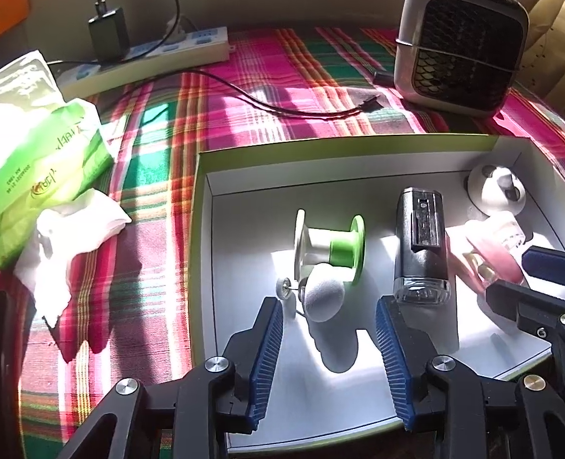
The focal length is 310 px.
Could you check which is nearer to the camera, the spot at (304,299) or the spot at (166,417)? spot at (166,417)
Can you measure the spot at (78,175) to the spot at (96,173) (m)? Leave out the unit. 0.021
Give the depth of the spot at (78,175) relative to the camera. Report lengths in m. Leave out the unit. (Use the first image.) 0.184
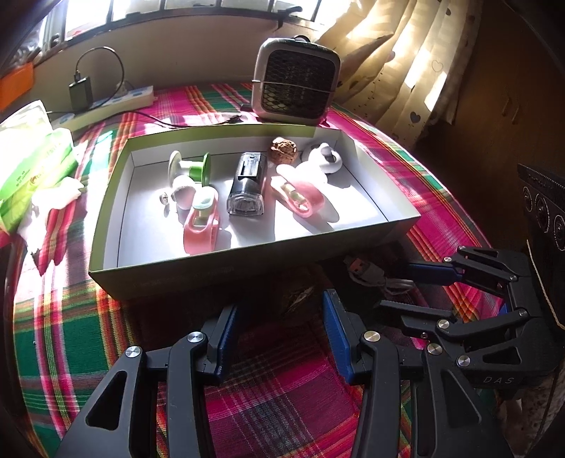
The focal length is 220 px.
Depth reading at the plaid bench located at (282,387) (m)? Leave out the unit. 0.100
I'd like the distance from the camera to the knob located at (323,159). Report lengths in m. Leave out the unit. 0.212
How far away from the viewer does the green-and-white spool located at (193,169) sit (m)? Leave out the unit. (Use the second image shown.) 0.152
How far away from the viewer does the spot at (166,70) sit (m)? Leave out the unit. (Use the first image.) 0.313
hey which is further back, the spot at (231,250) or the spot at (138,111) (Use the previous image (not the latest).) spot at (138,111)
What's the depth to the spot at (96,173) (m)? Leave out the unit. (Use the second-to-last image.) 0.204
